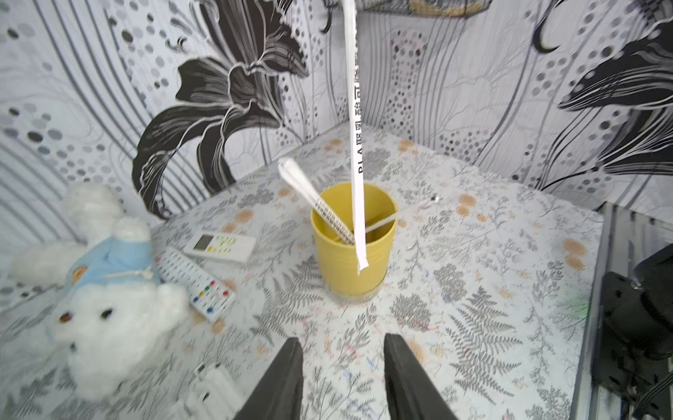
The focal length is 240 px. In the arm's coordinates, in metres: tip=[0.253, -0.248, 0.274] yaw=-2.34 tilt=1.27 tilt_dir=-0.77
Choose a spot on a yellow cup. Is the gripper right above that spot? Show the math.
Yellow cup: at (338, 261)
Spot straight below the gripper: below the picture
Error right in the picture ≈ -0.004 m
Error up in the picture ≈ 0.139 m
Picture right, in the arm's axes = (cos(yaw), sin(yaw)) = (cos(-2.34), sin(-2.34)) = (-0.696, -0.718)
Picture up, in the arm's axes = (-sin(yaw), cos(yaw)) = (0.718, -0.696)
Move = error right * picture right + error up * picture up = -0.004 * (-0.696, -0.718) + 0.139 * (0.718, -0.696) = (0.103, -0.094) m
Target = tip + move = (0.253, -0.248) + (0.103, -0.094) = (0.356, -0.342) m
Length of the move = sqrt(0.103^2 + (-0.094)^2) = 0.139 m
Lined up (within 0.02 m)? 0.139 >= 0.02, so no
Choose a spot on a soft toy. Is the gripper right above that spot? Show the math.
Soft toy: at (108, 290)
Spot straight below the gripper: below the picture
Error right in the picture ≈ -0.301 m
Error up in the picture ≈ 0.119 m
Picture right, in the arm's axes = (cos(yaw), sin(yaw)) = (cos(-2.34), sin(-2.34)) = (-0.696, -0.718)
Picture up, in the arm's axes = (-sin(yaw), cos(yaw)) = (0.718, -0.696)
Move = error right * picture right + error up * picture up = -0.301 * (-0.696, -0.718) + 0.119 * (0.718, -0.696) = (0.295, 0.133) m
Target = tip + move = (0.253, -0.248) + (0.295, 0.133) = (0.548, -0.115) m
Length of the move = sqrt(0.295^2 + 0.133^2) = 0.324 m
Lined up (within 0.02 m)? 0.324 >= 0.02, so no
